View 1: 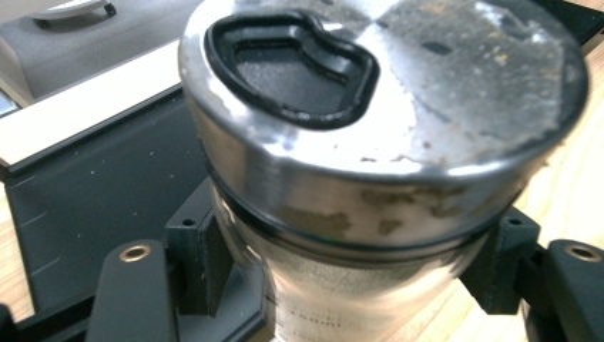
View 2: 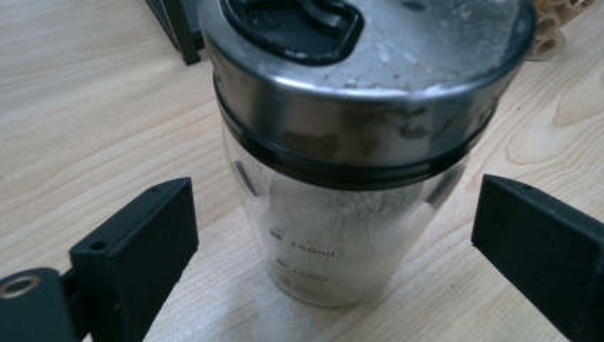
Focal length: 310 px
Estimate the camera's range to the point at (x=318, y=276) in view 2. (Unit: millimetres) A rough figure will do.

104

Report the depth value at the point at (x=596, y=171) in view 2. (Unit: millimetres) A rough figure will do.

177

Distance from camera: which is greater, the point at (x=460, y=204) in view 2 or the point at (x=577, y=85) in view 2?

point at (x=577, y=85) in view 2

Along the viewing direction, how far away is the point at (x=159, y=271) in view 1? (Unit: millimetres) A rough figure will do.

62

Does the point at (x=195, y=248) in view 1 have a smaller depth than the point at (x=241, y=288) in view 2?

yes

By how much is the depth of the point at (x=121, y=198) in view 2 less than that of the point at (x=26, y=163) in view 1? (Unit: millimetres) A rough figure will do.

42

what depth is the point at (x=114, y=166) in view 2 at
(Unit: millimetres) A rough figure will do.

182

